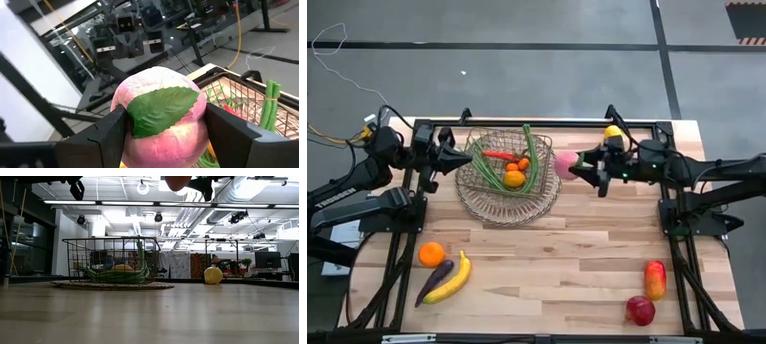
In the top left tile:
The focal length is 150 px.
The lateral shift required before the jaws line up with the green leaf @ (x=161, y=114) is 0.005 meters left.
